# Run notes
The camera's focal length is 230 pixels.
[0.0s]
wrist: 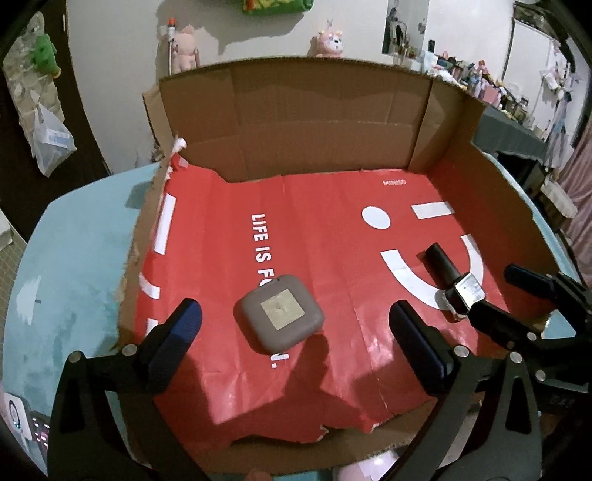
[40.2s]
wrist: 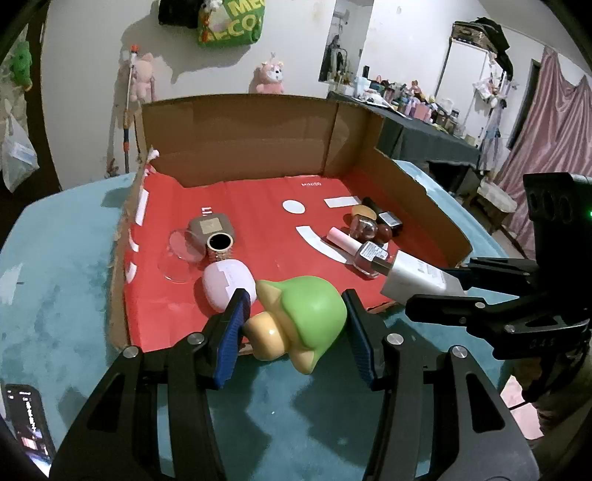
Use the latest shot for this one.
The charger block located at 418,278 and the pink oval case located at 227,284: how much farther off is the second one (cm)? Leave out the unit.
5.7
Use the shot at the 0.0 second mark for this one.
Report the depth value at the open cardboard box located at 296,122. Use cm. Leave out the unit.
21.0
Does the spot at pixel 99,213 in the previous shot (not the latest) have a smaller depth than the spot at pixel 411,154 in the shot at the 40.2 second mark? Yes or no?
Yes
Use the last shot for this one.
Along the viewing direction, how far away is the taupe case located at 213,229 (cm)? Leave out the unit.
23.6
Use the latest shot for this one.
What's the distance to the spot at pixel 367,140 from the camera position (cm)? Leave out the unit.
36.1
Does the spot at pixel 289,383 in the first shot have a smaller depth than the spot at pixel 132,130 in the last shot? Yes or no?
Yes
